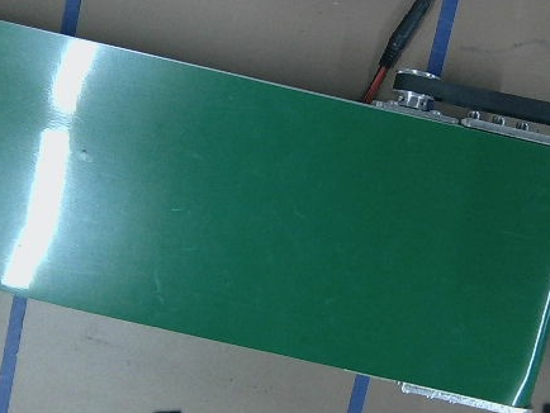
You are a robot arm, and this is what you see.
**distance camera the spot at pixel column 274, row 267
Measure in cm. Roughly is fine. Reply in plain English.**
The spot at pixel column 274, row 267 lies at roughly 34 centimeters from the camera.

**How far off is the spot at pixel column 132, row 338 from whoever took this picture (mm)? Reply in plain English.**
From the viewpoint of this photo, the spot at pixel column 132, row 338 is 414 millimeters away.

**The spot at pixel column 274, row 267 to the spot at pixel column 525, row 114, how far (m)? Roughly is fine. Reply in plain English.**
Straight-line distance, the spot at pixel column 274, row 267 to the spot at pixel column 525, row 114: 0.17 meters.

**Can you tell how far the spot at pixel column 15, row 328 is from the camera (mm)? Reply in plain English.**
From the viewpoint of this photo, the spot at pixel column 15, row 328 is 420 millimeters away.

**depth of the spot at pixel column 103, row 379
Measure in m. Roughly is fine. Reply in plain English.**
The distance between the lens and the spot at pixel column 103, row 379 is 0.42 meters.

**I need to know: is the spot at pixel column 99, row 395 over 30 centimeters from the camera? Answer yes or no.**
Yes.

